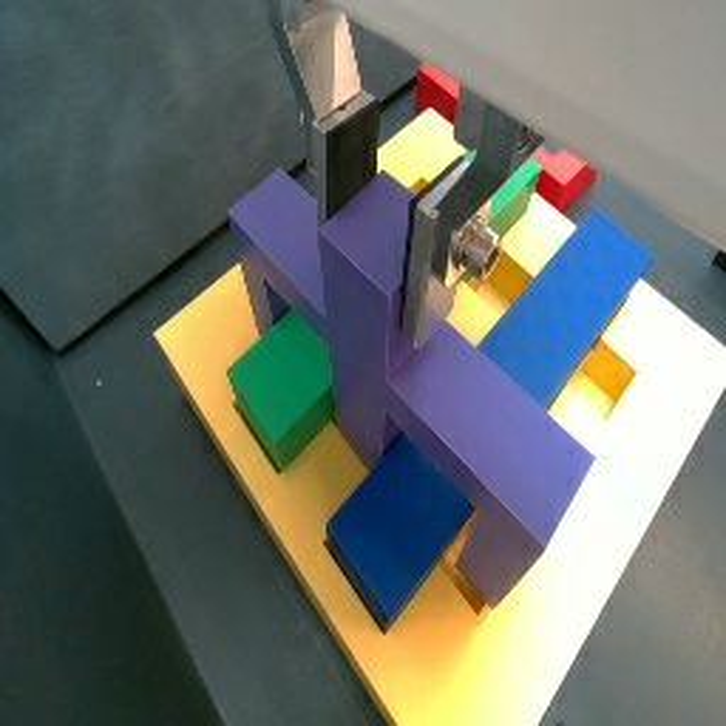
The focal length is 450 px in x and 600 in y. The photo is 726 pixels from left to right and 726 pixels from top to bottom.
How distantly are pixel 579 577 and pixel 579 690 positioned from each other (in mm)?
63

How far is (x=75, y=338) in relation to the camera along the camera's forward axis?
30.4 centimetres

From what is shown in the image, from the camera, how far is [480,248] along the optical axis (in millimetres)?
109

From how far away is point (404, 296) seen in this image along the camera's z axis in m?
0.13

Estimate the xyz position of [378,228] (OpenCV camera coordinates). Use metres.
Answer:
(0.008, -0.032, 0.138)

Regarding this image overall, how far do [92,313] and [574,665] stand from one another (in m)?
0.34

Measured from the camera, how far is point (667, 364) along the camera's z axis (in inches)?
9.32

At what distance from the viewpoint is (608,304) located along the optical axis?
218 millimetres

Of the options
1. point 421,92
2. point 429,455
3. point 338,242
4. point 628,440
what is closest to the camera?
point 338,242

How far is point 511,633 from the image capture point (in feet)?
0.60

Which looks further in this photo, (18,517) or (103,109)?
(103,109)

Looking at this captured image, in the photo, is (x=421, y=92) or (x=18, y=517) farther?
(x=421, y=92)

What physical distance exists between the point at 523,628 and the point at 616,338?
13.3cm

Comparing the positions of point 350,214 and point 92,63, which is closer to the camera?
point 350,214

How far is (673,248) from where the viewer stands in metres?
0.34

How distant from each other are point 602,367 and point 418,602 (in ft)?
0.49

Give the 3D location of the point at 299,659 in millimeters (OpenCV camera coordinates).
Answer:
(-29, 114, 228)

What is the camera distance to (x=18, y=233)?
11.09 inches

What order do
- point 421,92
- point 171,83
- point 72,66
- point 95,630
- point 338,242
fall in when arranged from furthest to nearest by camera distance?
point 421,92
point 171,83
point 72,66
point 95,630
point 338,242

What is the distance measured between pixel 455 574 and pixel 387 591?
7.6 cm

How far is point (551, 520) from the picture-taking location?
0.437 ft

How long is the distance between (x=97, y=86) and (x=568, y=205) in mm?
355

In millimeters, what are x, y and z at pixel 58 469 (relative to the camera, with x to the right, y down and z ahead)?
(-158, 41, 234)
